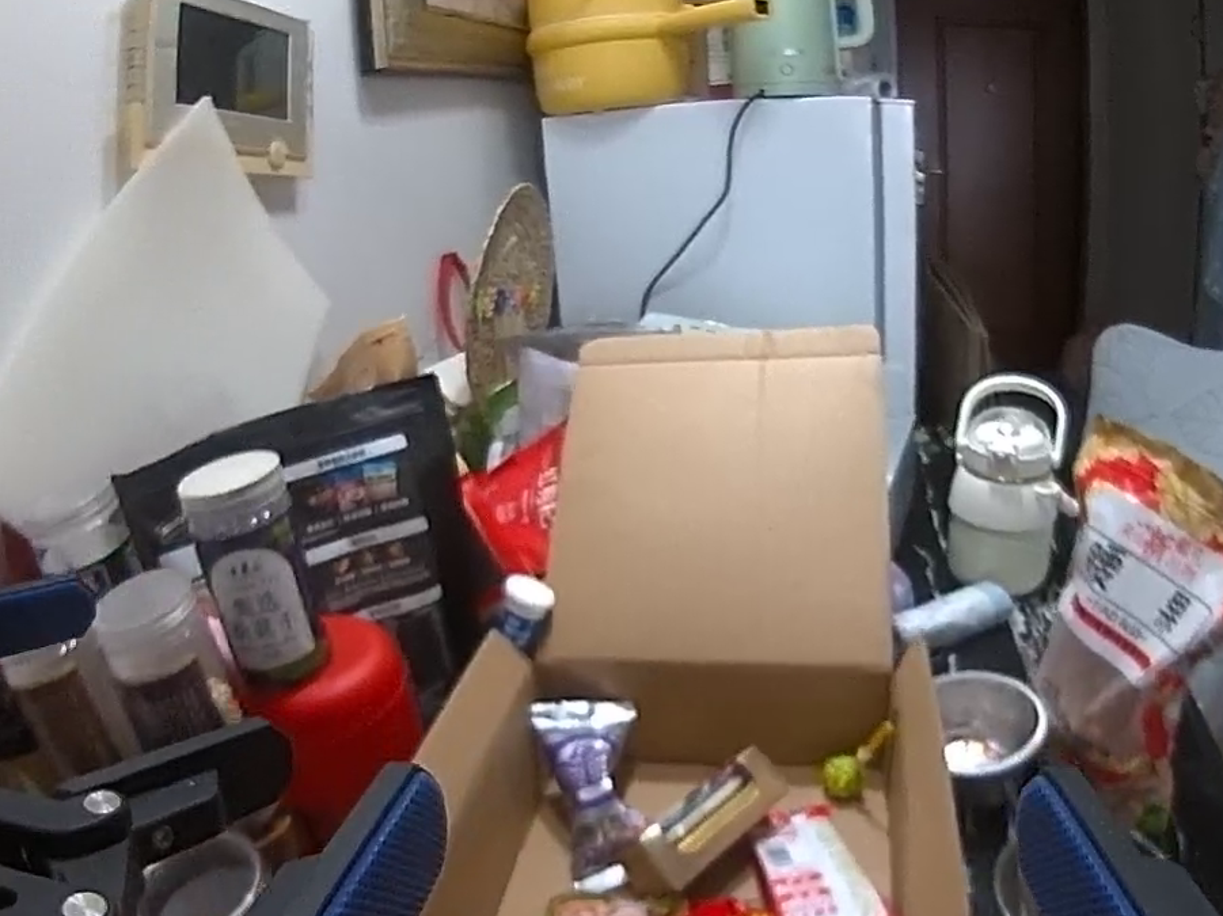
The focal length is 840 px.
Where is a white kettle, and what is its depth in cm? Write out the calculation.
Pixel: (1002, 510)
Opposite edges: (1003, 588), (1023, 374)
Apparent size = √((1023 - 1003)² + (588 - 374)²) = 215 px
Actual size ≈ 19.4 cm
Depth = focal length × actual size / apparent size = 840 × 19.4 / 215 = 75.8 cm
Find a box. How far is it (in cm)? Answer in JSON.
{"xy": [722, 467], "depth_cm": 57.2}
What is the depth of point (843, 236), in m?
1.072
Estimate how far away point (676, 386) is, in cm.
60.2
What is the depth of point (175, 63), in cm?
43.9
